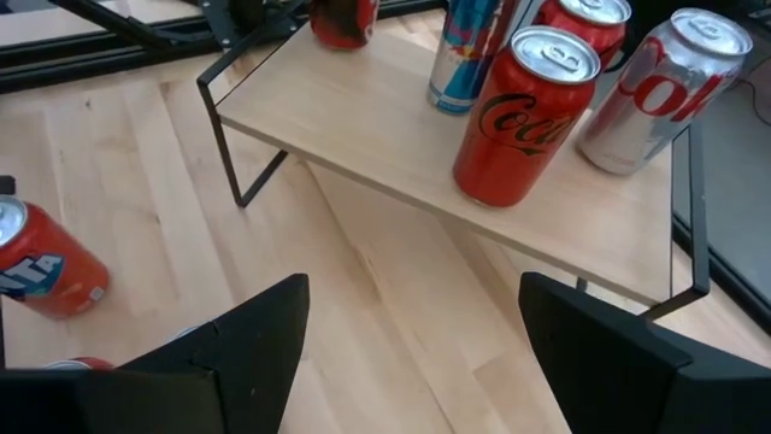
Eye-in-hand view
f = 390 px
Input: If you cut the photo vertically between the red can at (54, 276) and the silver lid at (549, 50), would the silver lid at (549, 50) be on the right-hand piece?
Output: yes
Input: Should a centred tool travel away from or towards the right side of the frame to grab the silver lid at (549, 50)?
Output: towards
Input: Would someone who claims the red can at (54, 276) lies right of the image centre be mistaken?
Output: yes
